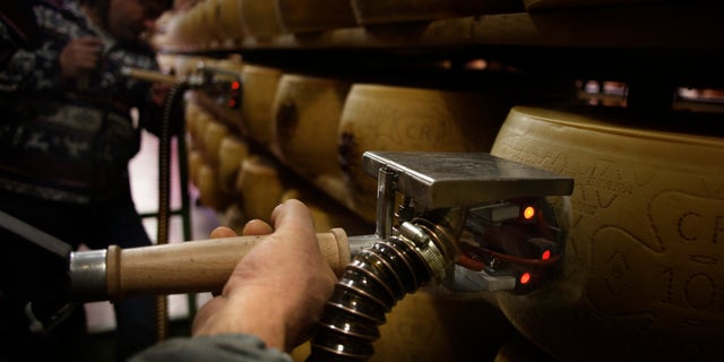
gripper aperture needed for the hanging cable at <165, 186>?
=> 0.04 m
